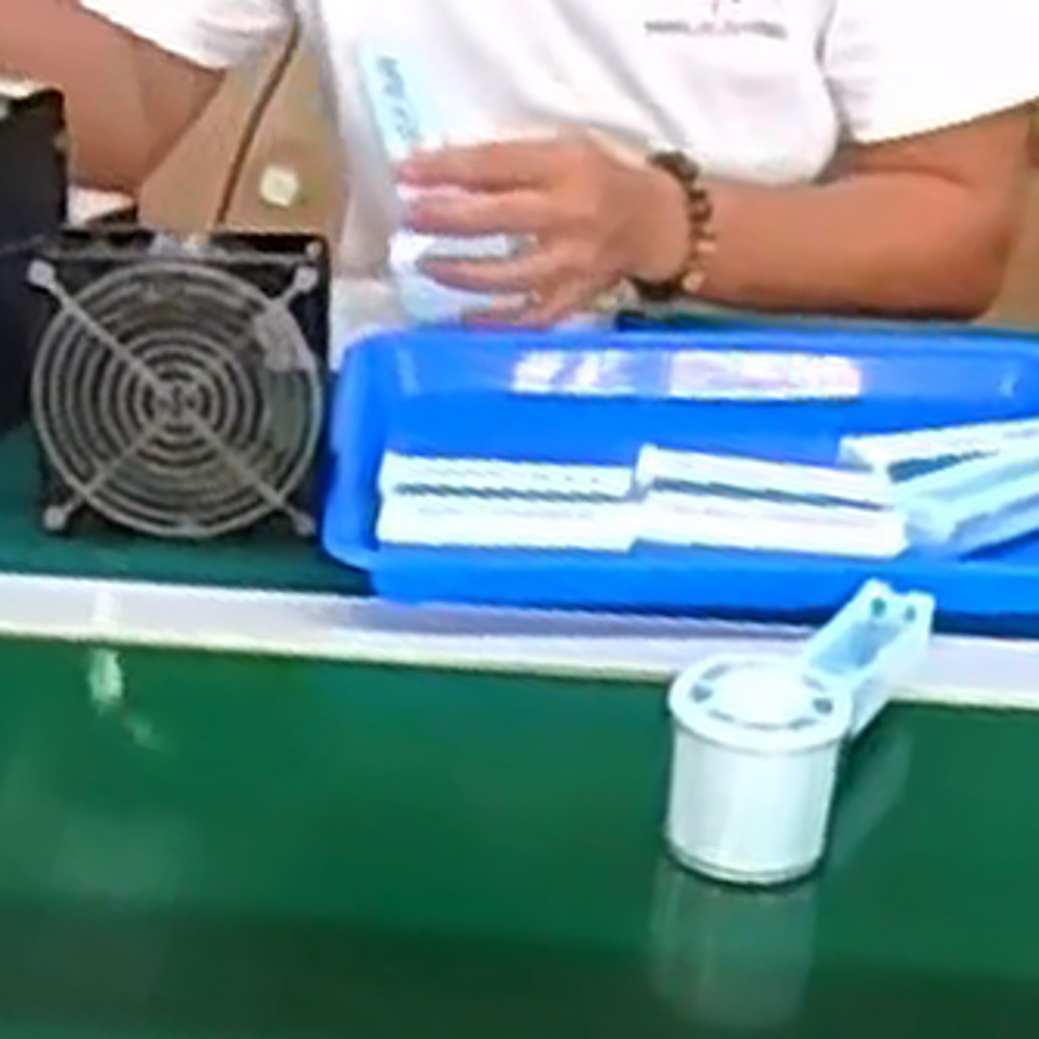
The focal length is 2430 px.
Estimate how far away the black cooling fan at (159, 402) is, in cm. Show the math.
Edge pixels: (177, 235), (177, 544)
Real size ≈ 12.6 cm
Apparent size = 544 - 235 = 309 px
Depth = focal length * real size / apparent size = 2430 * 12.6 / 309 = 99.1 cm
